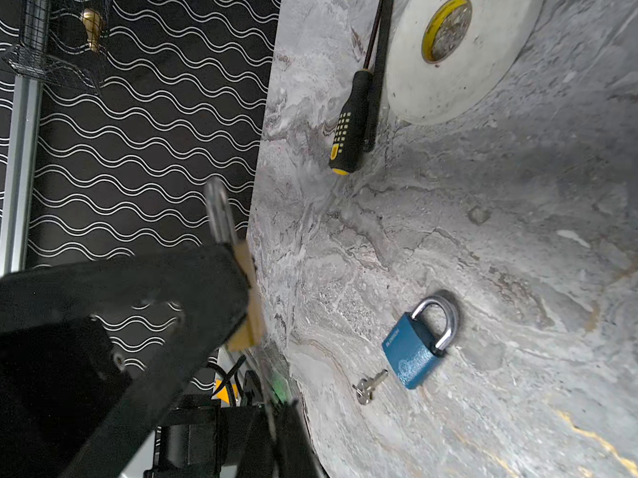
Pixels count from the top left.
viewer distance to the loose key @ (369, 387): 28.1 cm.
the spot at (461, 466) depth from viewpoint: 20.9 cm.
lens-to-spot at (579, 304) distance: 17.2 cm.
farther from viewpoint the spot at (608, 183) vs the spot at (531, 121): The spot at (531, 121).
